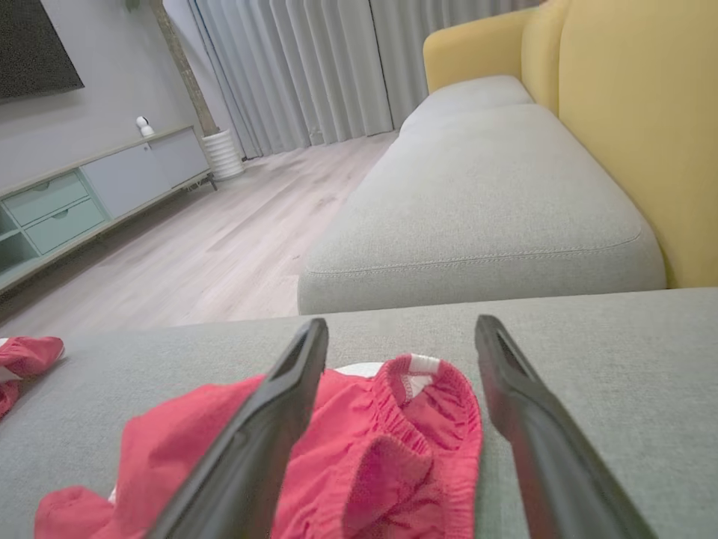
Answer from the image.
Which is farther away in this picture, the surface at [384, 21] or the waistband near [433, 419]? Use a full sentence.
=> In this photo, of the surface at [384, 21] and the waistband near [433, 419], the more distant one is the surface at [384, 21].
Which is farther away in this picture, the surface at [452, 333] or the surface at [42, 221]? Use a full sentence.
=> In this photo, of the surface at [452, 333] and the surface at [42, 221], the more distant one is the surface at [42, 221].
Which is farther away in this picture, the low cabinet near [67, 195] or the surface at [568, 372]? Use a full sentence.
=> In this photo, of the low cabinet near [67, 195] and the surface at [568, 372], the more distant one is the low cabinet near [67, 195].
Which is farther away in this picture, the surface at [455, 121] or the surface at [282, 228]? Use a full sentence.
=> In this photo, of the surface at [455, 121] and the surface at [282, 228], the more distant one is the surface at [282, 228].
